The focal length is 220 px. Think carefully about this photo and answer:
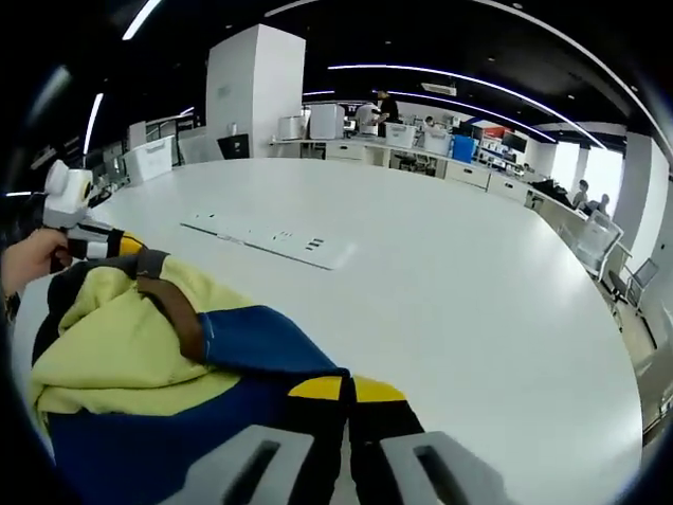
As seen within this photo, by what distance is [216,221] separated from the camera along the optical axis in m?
0.308

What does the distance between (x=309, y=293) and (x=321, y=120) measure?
2203 mm

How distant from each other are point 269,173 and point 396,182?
36.1cm

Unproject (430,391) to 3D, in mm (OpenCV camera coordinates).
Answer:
(57, 84, 108)

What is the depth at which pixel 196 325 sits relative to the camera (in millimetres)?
123

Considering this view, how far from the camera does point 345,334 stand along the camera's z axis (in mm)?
149

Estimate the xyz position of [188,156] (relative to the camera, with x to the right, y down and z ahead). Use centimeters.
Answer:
(-119.1, -80.6, 139.3)

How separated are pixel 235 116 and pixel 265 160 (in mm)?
2023

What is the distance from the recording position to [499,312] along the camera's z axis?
16.3 cm

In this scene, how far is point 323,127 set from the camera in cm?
196.1

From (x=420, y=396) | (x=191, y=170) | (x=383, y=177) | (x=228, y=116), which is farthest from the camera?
(x=228, y=116)

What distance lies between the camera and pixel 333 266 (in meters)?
0.217

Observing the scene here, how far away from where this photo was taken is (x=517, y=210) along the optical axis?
19.49 inches

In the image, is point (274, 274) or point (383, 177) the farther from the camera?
point (383, 177)

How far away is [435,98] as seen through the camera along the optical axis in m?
4.710

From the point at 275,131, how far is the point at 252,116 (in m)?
0.427

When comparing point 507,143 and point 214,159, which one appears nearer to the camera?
point 214,159
